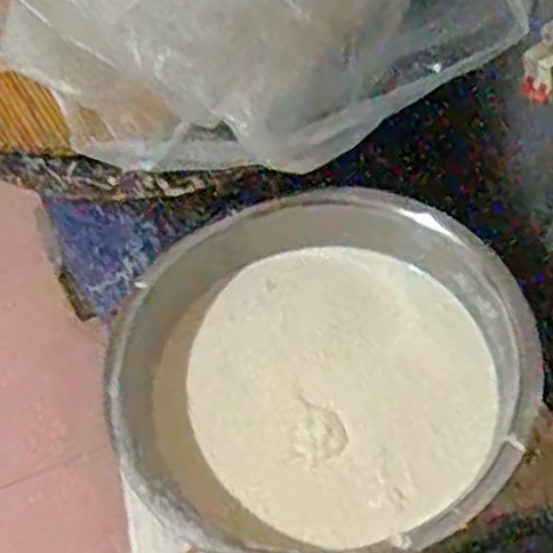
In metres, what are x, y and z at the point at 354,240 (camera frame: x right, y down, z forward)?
(0.080, -0.037, 0.839)

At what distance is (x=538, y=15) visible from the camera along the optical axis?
2.319ft

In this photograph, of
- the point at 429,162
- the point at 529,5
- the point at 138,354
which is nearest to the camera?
the point at 529,5

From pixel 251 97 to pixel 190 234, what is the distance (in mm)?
153

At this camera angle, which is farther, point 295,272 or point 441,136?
point 295,272

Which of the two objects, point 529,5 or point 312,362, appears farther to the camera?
point 312,362

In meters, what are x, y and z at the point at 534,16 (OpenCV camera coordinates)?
(0.227, -0.229, 0.707)

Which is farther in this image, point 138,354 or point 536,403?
point 138,354

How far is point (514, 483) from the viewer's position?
27.05 inches

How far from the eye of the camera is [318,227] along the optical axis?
84.1cm

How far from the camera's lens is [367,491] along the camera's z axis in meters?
0.758

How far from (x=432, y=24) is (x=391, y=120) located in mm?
96

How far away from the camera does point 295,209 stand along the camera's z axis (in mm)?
837

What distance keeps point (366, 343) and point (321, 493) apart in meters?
0.150

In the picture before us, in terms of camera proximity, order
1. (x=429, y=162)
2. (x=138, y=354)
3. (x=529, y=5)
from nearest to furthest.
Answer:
(x=529, y=5), (x=429, y=162), (x=138, y=354)

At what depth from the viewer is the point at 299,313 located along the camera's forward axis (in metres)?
0.834

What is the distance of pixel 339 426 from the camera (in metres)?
0.795

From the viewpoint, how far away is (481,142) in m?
0.771

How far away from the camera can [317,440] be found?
786 mm

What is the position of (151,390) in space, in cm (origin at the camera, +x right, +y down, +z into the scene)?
(-13.1, 11.9, 87.9)

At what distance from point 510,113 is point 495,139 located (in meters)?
0.030

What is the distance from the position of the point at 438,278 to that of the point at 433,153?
125mm

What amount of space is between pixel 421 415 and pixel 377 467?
6.4cm
